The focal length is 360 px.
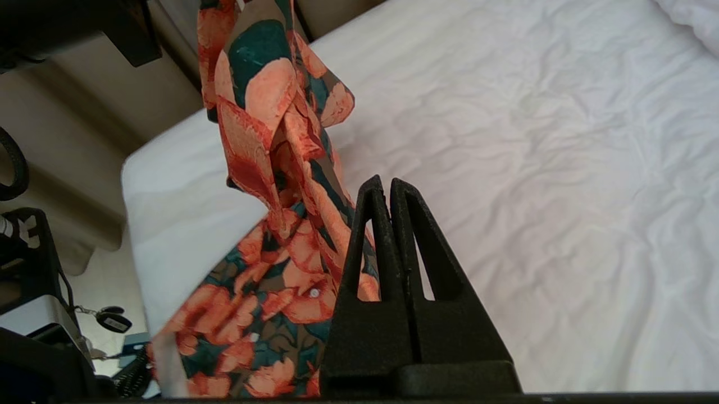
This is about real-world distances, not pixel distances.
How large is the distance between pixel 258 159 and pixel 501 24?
732 millimetres

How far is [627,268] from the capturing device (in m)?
0.47

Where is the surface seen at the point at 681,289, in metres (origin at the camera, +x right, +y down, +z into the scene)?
(0.402, 0.106, 0.445)

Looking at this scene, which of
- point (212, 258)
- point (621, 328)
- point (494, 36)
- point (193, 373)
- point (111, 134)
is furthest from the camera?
point (111, 134)

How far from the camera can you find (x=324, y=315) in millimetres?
532

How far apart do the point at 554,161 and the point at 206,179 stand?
0.63m

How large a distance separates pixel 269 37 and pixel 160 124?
1.25 meters

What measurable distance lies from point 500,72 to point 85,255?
5.107 feet

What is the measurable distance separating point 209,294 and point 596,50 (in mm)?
805

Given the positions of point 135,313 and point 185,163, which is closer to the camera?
point 185,163

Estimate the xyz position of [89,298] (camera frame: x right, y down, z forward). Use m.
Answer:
(-1.031, 0.356, 1.353)

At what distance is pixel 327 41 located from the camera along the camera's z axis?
2.725 feet

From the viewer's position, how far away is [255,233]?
624 millimetres

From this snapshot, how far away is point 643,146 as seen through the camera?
21.65 inches

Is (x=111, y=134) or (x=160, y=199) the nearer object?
(x=160, y=199)

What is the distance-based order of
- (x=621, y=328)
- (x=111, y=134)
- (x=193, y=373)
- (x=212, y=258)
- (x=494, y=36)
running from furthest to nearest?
1. (x=111, y=134)
2. (x=494, y=36)
3. (x=212, y=258)
4. (x=193, y=373)
5. (x=621, y=328)

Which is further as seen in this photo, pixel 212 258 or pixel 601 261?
pixel 212 258

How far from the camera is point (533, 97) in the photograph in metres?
0.64

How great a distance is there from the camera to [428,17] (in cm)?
79.9

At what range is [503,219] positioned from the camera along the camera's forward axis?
21.50 inches

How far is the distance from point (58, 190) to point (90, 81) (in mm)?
395

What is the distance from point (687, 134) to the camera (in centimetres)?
54.2

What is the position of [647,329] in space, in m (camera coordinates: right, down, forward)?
(0.349, 0.151, 0.432)
